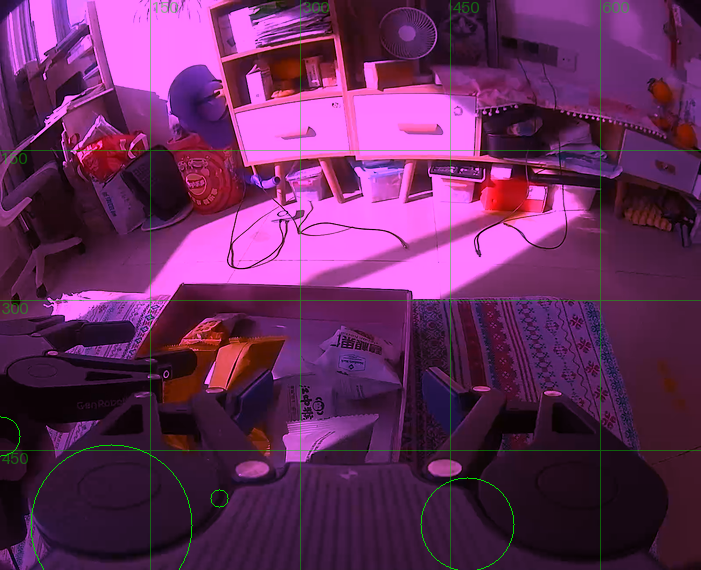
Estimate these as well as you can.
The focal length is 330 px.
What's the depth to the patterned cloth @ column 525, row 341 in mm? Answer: ~284 mm
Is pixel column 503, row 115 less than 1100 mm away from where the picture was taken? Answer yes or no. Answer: yes
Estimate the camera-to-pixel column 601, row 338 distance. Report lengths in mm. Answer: ~263 mm
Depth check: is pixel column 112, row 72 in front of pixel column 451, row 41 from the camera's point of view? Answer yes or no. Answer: no
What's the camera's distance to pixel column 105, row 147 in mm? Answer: ~1035 mm
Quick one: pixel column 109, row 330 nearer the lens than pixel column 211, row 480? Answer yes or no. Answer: no
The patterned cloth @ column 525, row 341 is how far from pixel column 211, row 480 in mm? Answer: ~307 mm
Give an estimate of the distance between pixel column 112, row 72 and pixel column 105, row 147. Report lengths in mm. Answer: ~452 mm
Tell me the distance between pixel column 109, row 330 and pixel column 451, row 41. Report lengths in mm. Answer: ~1230 mm
